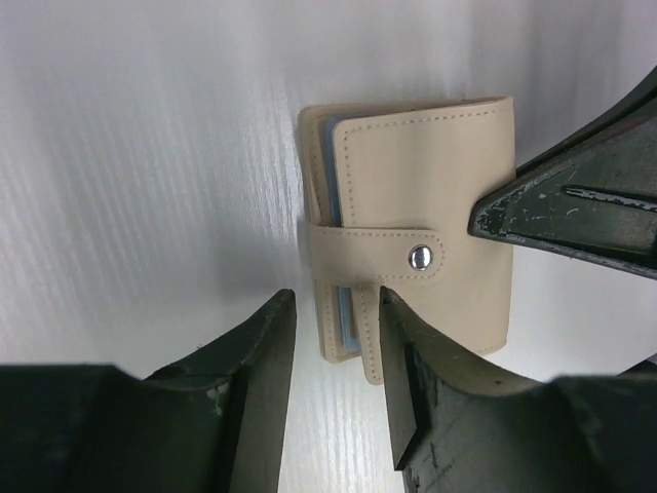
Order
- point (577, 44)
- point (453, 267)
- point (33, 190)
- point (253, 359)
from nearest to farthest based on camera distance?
point (253, 359) → point (33, 190) → point (453, 267) → point (577, 44)

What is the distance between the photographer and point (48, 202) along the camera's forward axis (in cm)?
11.6

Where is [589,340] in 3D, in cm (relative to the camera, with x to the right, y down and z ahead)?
(16.5, 6.0, 25.5)

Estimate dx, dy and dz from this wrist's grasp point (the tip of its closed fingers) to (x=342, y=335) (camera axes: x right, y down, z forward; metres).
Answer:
(0.003, 0.017, 0.017)

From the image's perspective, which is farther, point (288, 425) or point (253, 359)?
point (288, 425)

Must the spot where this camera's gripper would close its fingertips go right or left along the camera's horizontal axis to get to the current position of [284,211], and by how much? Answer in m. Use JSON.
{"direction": "left", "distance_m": 0.019}

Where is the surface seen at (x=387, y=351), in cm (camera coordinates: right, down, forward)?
(1.6, 3.2, 12.1)

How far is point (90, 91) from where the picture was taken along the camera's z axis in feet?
0.376

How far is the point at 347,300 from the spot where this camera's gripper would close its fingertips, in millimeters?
10

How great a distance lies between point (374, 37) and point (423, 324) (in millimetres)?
107

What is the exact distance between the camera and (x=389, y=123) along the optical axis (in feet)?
0.449

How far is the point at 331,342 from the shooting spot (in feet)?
0.541

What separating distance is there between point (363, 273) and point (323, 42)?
84mm

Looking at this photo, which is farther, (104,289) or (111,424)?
(104,289)

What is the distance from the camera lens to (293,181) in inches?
5.77

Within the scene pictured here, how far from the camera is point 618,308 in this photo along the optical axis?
26.2 cm

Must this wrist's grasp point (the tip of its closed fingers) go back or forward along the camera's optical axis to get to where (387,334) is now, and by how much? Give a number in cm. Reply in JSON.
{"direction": "back", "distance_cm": 2.8}

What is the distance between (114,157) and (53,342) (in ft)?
0.200

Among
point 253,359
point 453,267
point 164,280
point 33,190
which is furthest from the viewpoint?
point 453,267

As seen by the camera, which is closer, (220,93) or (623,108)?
(220,93)

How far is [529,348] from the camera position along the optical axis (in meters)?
0.229

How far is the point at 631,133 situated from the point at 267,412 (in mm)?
146

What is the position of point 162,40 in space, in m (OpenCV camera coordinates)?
(-0.051, -0.062, 0.119)

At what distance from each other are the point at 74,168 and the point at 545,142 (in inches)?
7.95

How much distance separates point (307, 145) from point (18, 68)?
0.084m

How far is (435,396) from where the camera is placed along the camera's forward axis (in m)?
0.062

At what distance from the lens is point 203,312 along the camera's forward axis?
0.143 metres
